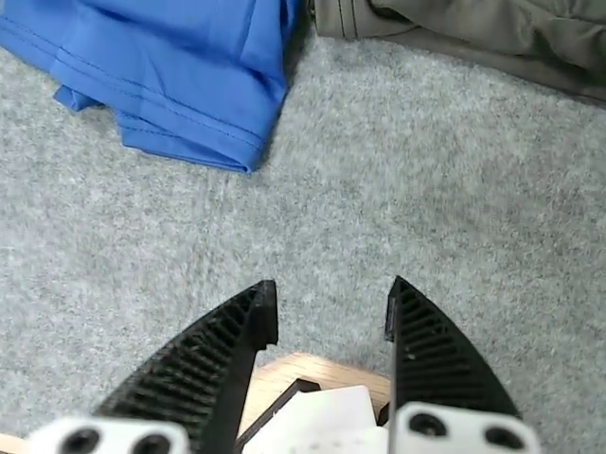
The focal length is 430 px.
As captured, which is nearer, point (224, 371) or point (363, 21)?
point (224, 371)

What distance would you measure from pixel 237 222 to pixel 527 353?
6.83 inches

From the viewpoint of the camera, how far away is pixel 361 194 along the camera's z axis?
236 mm

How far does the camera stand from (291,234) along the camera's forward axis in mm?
241

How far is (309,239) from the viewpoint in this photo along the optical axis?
0.240 meters

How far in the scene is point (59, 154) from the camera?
25.0 cm

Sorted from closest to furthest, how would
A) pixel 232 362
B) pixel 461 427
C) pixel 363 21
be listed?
pixel 461 427 → pixel 232 362 → pixel 363 21

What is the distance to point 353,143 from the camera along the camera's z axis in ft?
0.768

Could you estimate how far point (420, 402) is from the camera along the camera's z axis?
0.266 feet

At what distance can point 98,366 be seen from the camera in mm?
256

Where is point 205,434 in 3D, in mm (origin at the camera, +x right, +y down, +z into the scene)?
(-15, 38, 77)

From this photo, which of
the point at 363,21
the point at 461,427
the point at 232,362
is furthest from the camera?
the point at 363,21

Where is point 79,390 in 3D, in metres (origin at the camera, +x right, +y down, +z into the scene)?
(-0.127, 0.101, 0.258)

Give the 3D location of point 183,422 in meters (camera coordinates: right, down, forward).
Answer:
(-0.020, 0.037, 0.079)

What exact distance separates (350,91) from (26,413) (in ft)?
0.887

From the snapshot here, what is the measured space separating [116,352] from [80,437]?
0.654 feet

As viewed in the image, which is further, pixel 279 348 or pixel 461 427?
pixel 279 348

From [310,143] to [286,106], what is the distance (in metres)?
0.024

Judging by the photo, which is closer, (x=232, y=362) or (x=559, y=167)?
(x=232, y=362)

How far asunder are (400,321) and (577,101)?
18.7 cm

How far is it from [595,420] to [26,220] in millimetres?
340

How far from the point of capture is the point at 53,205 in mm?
253

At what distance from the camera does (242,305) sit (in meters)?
0.118
